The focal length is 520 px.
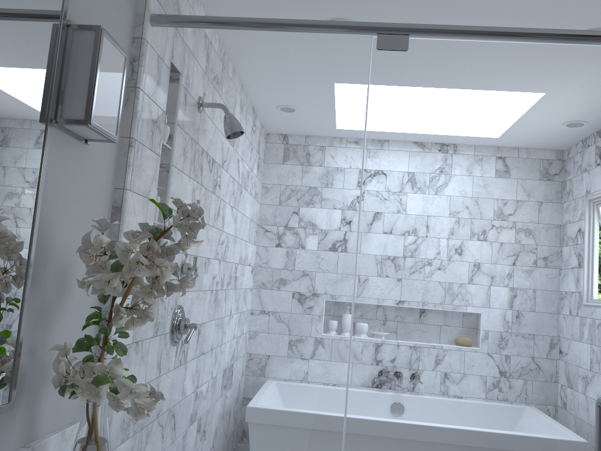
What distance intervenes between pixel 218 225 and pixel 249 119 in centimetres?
169

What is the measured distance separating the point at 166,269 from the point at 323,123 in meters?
5.77

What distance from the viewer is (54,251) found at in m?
1.30

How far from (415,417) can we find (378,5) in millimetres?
4054

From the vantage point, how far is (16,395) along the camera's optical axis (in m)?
1.18

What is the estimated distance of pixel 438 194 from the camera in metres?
6.28

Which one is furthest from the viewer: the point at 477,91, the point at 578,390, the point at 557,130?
the point at 477,91

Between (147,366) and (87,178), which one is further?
(147,366)

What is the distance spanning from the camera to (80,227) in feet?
4.64

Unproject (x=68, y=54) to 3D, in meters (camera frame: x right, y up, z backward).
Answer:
(-0.56, 0.42, -1.27)

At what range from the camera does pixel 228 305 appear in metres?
5.37

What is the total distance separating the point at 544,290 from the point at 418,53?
2.93 metres

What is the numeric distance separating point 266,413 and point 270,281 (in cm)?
177

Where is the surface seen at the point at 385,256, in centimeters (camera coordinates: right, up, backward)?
(98, -35, -599)

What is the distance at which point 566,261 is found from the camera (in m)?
5.64

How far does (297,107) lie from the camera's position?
6.55 m

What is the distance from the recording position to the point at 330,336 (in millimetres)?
5614

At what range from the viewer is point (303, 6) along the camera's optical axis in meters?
2.15

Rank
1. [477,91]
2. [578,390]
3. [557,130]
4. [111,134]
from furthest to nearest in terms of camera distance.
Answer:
[477,91] > [557,130] > [578,390] > [111,134]

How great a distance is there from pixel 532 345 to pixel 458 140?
8.53 feet

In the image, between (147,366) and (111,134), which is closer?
(111,134)

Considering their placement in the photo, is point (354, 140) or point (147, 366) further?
point (354, 140)

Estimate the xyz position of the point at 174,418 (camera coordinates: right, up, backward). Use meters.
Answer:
(-1.02, -1.56, -4.21)
